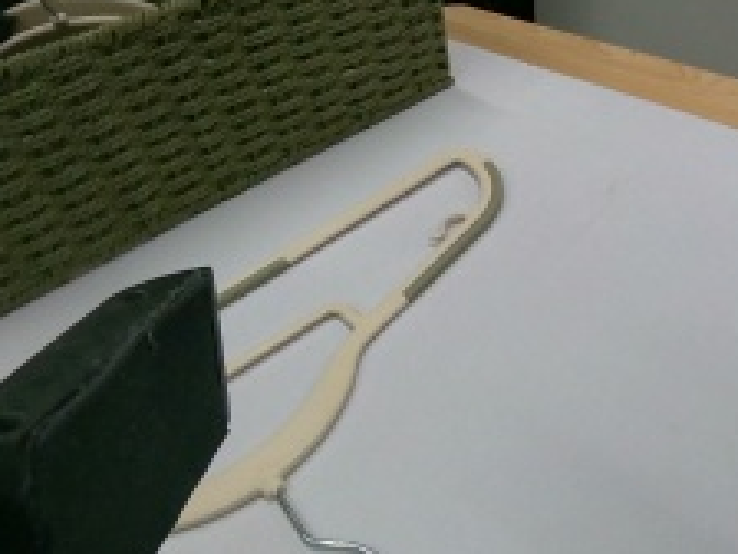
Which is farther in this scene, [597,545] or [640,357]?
[640,357]

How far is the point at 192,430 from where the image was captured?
86 mm

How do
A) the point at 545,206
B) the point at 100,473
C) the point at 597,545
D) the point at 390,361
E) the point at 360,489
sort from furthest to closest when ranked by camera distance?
1. the point at 545,206
2. the point at 390,361
3. the point at 360,489
4. the point at 597,545
5. the point at 100,473

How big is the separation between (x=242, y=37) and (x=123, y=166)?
0.10 m

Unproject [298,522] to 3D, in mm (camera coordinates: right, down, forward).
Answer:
(-25, 90, 273)

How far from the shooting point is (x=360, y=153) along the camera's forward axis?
472mm

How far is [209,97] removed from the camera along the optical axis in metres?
0.42

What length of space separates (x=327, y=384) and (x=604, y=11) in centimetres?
158.0

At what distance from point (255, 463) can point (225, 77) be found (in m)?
0.23

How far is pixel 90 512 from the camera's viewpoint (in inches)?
2.74

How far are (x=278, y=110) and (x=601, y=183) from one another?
0.660 feet

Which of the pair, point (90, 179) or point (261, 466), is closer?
point (261, 466)

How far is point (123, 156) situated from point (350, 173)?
0.422 feet

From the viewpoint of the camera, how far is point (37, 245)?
0.41 metres

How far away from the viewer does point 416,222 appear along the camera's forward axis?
0.40 metres

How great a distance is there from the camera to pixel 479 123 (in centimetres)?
47.2

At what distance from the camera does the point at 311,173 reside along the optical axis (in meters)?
0.47

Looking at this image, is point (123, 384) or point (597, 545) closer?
point (123, 384)

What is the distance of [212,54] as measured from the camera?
1.356 feet

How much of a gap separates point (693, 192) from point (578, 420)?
166 mm

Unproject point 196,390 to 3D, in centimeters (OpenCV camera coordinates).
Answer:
(-1.9, 1.3, 8.7)

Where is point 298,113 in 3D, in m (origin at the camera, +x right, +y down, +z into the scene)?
(-0.043, -0.103, 0.460)

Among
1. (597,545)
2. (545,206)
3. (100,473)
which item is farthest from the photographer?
(545,206)
